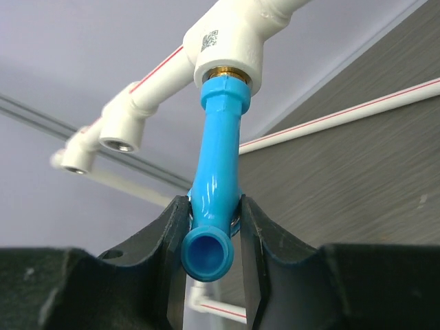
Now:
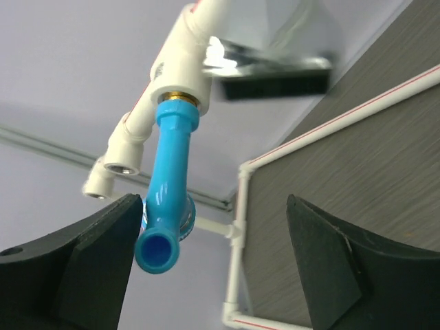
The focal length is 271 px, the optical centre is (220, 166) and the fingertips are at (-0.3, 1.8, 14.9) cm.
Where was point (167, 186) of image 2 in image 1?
[217, 178]
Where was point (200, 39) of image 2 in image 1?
[267, 10]
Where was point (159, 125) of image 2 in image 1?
[204, 105]
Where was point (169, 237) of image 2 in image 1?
[221, 238]
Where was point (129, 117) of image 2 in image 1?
[138, 87]
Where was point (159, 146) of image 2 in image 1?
[206, 131]
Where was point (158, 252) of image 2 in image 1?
[208, 256]
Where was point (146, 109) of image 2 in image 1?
[163, 81]
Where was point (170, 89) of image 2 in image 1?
[222, 64]
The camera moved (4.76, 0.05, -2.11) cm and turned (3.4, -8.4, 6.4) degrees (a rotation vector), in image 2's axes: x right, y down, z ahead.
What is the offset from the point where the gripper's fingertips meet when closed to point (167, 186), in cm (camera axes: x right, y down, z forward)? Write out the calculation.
Match in image 1: (217, 178)
Lens distortion: small
Corrected for the turn = (217, 178) rotated by (-3.4, 8.4, -6.4) degrees = (259, 192)
Parallax in x = 259 - 167 = 92 px
Pixels from centre = 259 - 220 = 39 px
Depth = (focal length * move right - pixels from centre * move ahead) / parallax = (271 * 4.76 - 39 * (-2.11)) / 92 = (1289.96 - (-82.29)) / 92 = 1372.25 / 92 = 14.9 cm
Right of the camera = (x - centre x) * depth / focal length = (167 - 220) * 14.9 / 271 = -2.9 cm
Down from the camera = (y - centre y) * depth / focal length = (186 - 166) * 14.9 / 271 = 1.1 cm
Offset = (right, down, depth) - fingertips = (-2.9, 1.1, 14.9) - (-0.3, 1.8, 14.9) = (-2.6, -0.7, 0.0) cm
Between the fingers? maybe
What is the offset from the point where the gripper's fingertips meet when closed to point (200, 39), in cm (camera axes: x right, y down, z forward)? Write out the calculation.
Match in image 1: (267, 10)
Lens distortion: small
Corrected for the turn = (267, 10) rotated by (-3.4, 8.4, -6.4) degrees = (290, 20)
Parallax in x = 290 - 200 = 90 px
Pixels from centre = 290 - 220 = 70 px
Depth = (focal length * move right - pixels from centre * move ahead) / parallax = (271 * 4.76 - 70 * (-2.11)) / 90 = (1289.96 - (-147.7)) / 90 = 1437.66 / 90 = 16.0 cm
Right of the camera = (x - centre x) * depth / focal length = (200 - 220) * 16.0 / 271 = -1.2 cm
Down from the camera = (y - centre y) * depth / focal length = (39 - 166) * 16.0 / 271 = -7.5 cm
Offset = (right, down, depth) - fingertips = (-1.2, -7.5, 16.0) - (-0.3, 1.8, 14.9) = (-0.9, -9.3, 1.1) cm
Between the fingers? no
